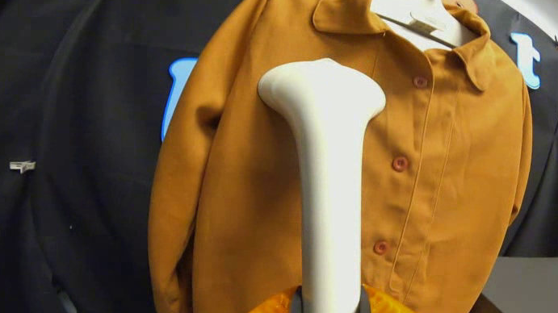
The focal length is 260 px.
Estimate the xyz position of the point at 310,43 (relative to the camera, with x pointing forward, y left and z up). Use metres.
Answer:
(0.237, -0.025, 0.128)

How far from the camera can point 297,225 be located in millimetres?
236

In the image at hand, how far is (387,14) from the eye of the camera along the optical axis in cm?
24.9

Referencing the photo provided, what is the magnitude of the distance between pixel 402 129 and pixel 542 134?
98.1cm

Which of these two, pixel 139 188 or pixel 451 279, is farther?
pixel 139 188

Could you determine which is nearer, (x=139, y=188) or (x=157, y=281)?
(x=157, y=281)

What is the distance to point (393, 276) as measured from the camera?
231mm

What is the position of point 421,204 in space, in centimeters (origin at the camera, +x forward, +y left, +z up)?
(23.2, -14.2, -5.5)

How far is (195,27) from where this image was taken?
0.61 m

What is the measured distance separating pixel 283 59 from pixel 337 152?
0.501 feet

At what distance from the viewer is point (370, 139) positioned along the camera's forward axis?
0.780 ft

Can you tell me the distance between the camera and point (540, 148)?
0.65 m

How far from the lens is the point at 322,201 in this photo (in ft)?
0.40

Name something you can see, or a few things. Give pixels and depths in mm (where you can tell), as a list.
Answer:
- white hanger (418,8)
- white garment steamer (328,198): 120 mm
- brown-orange shirt (457,181): 234 mm
- grey box (554,302)

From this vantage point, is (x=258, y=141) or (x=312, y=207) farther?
(x=258, y=141)

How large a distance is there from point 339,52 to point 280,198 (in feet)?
0.56

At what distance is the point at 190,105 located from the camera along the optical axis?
23.4 cm

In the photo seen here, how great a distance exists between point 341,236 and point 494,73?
1.049ft
